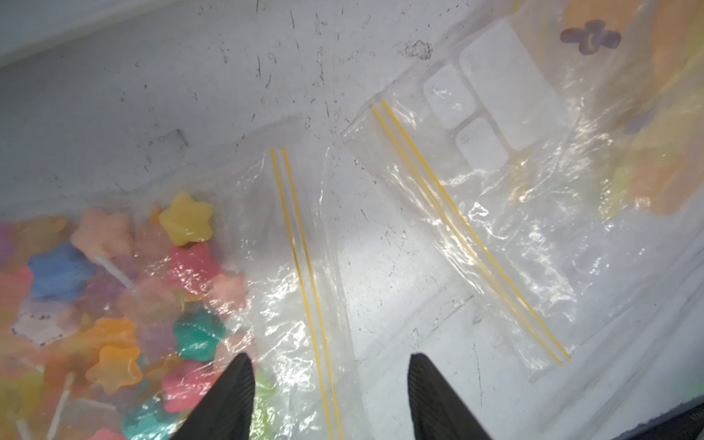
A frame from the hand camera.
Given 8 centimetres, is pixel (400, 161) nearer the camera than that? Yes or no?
no

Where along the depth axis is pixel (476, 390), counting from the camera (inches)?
7.9 inches

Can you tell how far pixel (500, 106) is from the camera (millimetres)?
156 millimetres

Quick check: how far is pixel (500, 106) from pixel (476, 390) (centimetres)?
16.5 centimetres

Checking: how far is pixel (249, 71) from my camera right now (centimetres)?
13.4 centimetres

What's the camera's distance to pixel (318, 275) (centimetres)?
16.0 centimetres

